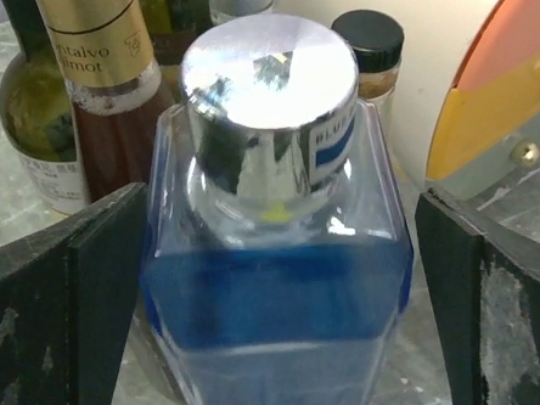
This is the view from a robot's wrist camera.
Input: Sorting items by how far they are from the camera, closest first, does the blue bottle at pixel 279,257 come after the wine bottle at pixel 32,90?
Output: no
Input: In a swap of the wine bottle at pixel 32,90 and the blue bottle at pixel 279,257, is the blue bottle at pixel 279,257's trip across the image toward the left or right?
Output: left
Input: If the robot grabbed the silver cap at pixel 268,66 when it meant to grab the wine bottle at pixel 32,90, did it err to the right or left?
Output: right
